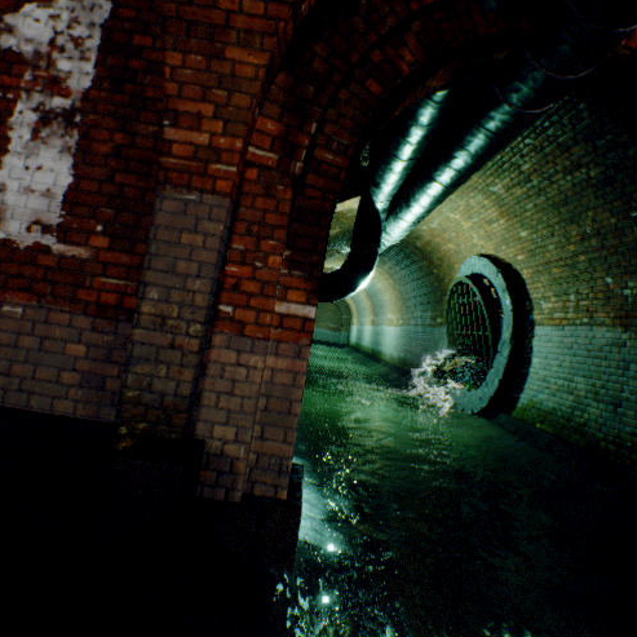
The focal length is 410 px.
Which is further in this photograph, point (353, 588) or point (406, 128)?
point (406, 128)

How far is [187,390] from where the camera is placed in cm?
259

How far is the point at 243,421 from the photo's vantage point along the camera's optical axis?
8.78 feet

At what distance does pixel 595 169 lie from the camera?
16.5 ft

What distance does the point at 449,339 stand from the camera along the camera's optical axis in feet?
33.8

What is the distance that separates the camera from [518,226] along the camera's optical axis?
7180 mm

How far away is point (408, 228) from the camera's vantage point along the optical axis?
26.0 feet

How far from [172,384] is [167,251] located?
0.83 meters

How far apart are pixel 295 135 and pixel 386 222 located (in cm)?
597

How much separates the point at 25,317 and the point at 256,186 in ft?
5.77

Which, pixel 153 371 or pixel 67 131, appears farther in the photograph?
pixel 67 131

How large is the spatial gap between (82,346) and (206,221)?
1.18m

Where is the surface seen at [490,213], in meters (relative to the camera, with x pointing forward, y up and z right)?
(7.70, 2.00, 3.26)

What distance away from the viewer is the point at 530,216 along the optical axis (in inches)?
265

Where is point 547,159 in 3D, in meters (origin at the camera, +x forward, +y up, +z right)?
(5.54, 2.20, 3.16)

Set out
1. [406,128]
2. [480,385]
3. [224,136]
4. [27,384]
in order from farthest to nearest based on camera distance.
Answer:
[480,385] > [406,128] > [27,384] > [224,136]

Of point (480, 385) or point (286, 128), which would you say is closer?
point (286, 128)

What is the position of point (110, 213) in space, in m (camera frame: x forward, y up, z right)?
(2.77, 0.72, -1.42)

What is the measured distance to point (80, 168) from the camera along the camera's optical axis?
2.77 m

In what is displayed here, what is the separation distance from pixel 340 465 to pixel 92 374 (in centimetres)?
329

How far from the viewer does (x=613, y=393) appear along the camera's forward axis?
17.4 ft

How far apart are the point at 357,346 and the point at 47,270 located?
92.3 ft

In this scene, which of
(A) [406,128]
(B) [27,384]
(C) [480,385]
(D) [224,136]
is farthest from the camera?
(C) [480,385]
